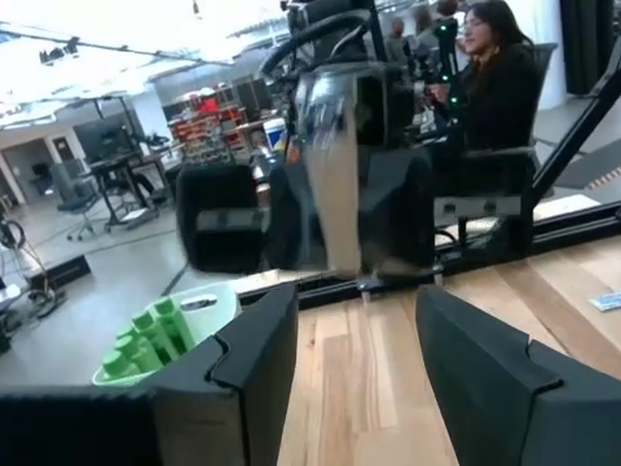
Operator: What's the camera depth reading for the clipper at pixel (329, 168)?
Robot: 0.4 ft
Operator: Estimate how far from the lens pixel (230, 288) is.
Robot: 2.0 ft
Operator: depth of pixel (102, 93)
Robot: 16.6 ft
Operator: Based on this photo, what's the distance between pixel (71, 241) and the clipper at pixel (329, 168)?
Robot: 18.7 ft
